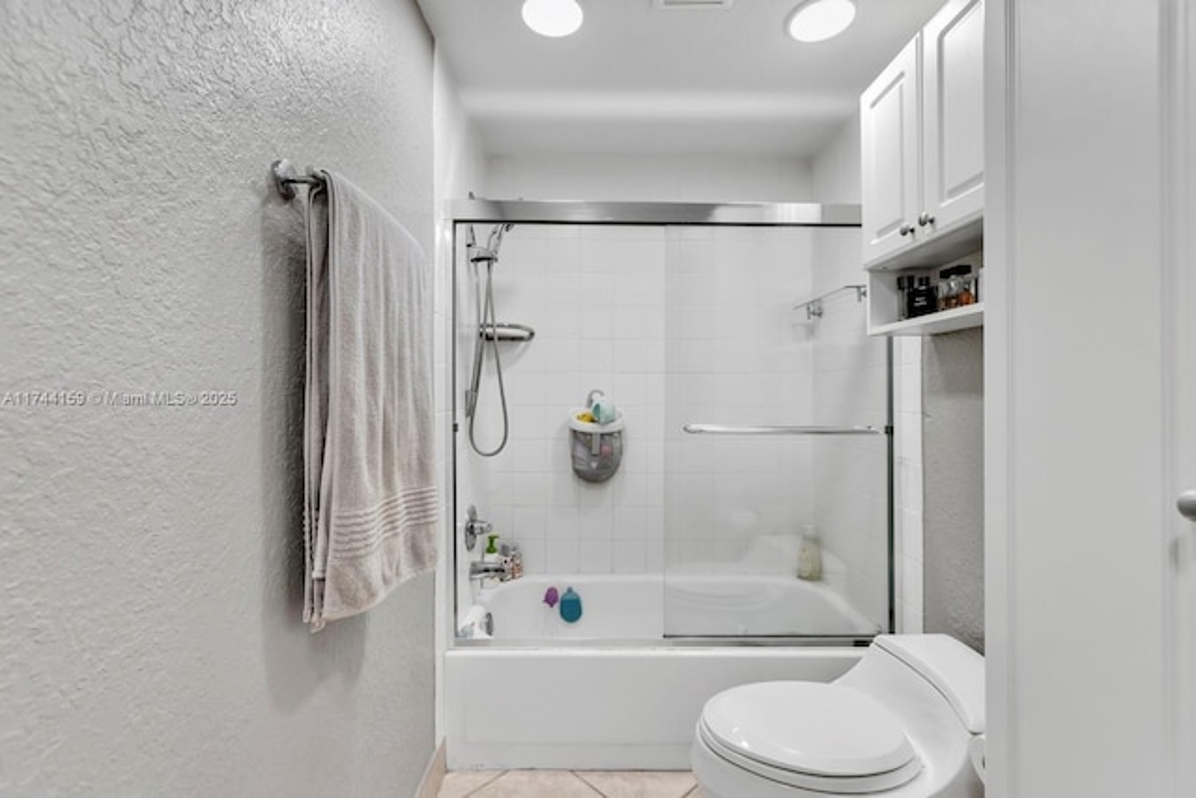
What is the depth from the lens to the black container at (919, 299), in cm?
159.2
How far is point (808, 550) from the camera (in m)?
2.01
